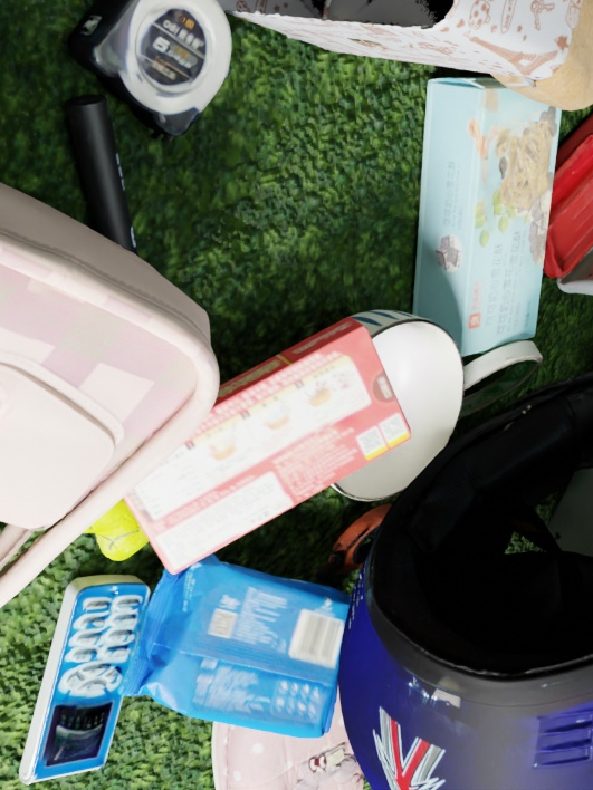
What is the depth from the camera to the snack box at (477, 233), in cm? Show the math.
Opposite edges: (489, 78), (470, 357)
Actual size parallel to the image plane: about 18.1 cm
Size in the image = sqrt((489 - 470)^2 + (357 - 78)^2) = 280 px
Focal length: about 1020 px
Distance = focal length * actual size / size in the image = 1020 * 18.1 / 280 = 65.9 cm
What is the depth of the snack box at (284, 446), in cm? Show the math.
Opposite edges: (134, 517), (385, 373)
Actual size parallel to the image plane: about 15.4 cm
Size in the image = sqrt((385 - 134)^2 + (517 - 373)^2) = 289 px
Distance = focal length * actual size / size in the image = 1020 * 15.4 / 289 = 54.4 cm
